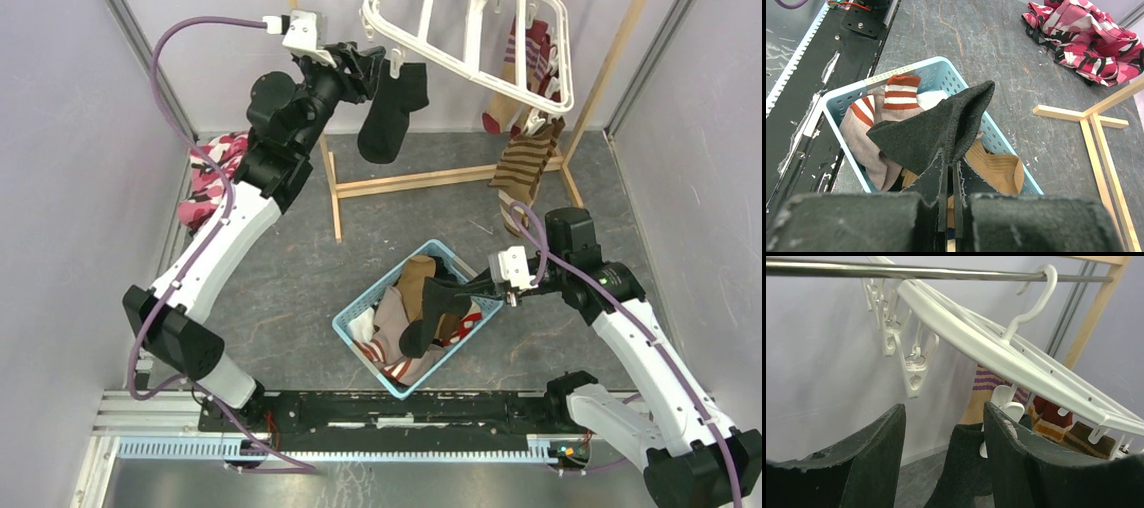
* **the metal rod at x=874, y=268 lateral position vs fingertips:** left 2.0 inches
* **tool tip to the metal rod at x=874, y=268 along axis:** 3.7 inches
